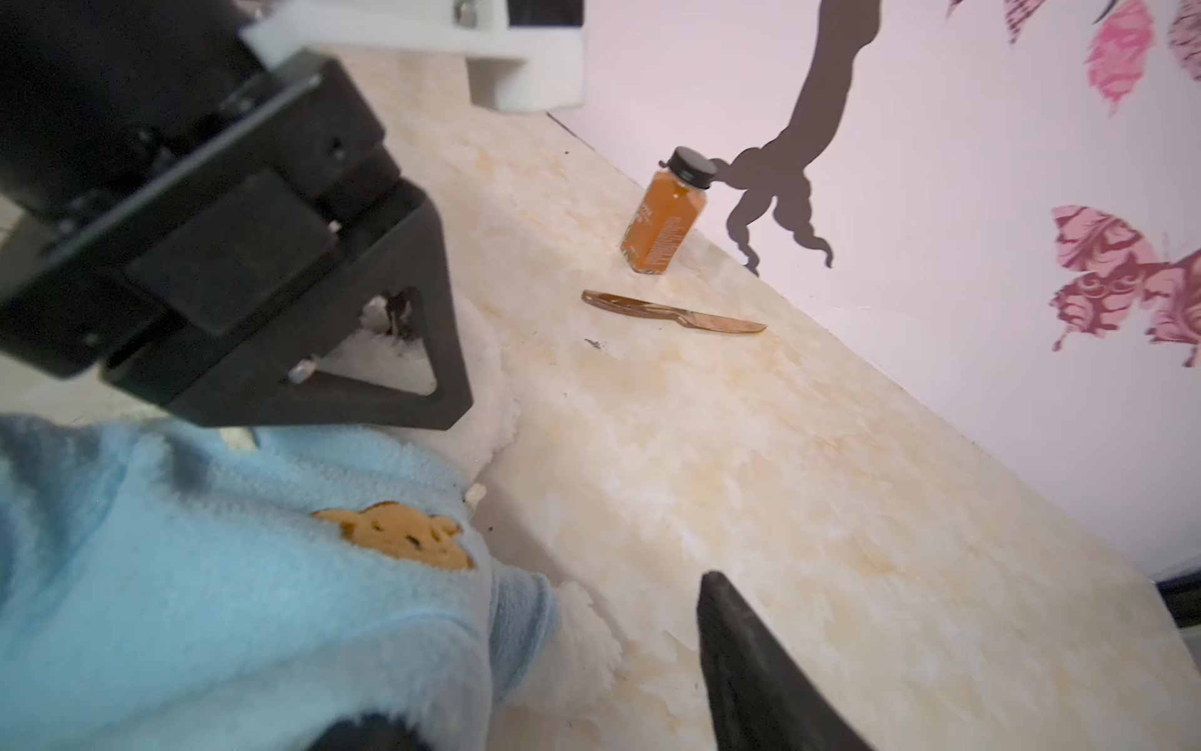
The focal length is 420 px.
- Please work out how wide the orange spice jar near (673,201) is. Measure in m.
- 0.050 meters
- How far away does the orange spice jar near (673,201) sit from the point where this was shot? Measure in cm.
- 37.2 centimeters
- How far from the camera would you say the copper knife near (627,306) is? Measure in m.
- 0.373 meters
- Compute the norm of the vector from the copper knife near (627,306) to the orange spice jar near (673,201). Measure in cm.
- 9.5 centimeters
